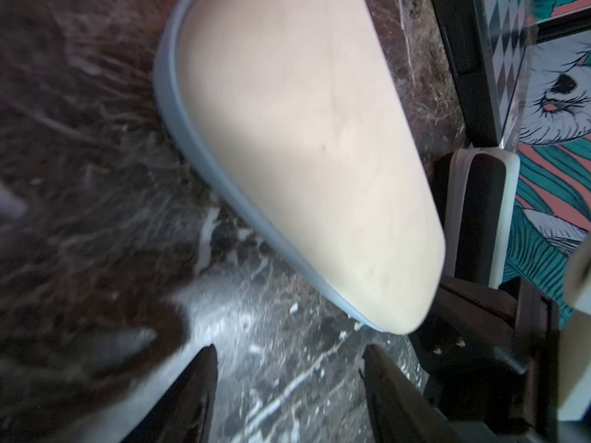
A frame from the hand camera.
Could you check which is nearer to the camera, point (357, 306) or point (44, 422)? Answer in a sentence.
Looking at point (357, 306) and point (44, 422), the camera sits closer to point (44, 422).

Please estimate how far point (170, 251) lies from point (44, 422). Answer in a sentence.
Measured point to point, point (170, 251) and point (44, 422) are 58 mm apart.

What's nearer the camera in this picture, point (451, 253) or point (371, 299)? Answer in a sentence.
Looking at point (451, 253) and point (371, 299), the camera sits closer to point (371, 299).

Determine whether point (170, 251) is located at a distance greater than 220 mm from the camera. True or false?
False

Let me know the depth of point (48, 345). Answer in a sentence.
In camera coordinates, point (48, 345) has a depth of 72 mm.

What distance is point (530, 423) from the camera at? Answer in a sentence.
Point (530, 423) sits 131 mm from the camera.

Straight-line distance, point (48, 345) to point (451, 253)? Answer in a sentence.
Point (451, 253) lies at a distance from point (48, 345) of about 275 mm.

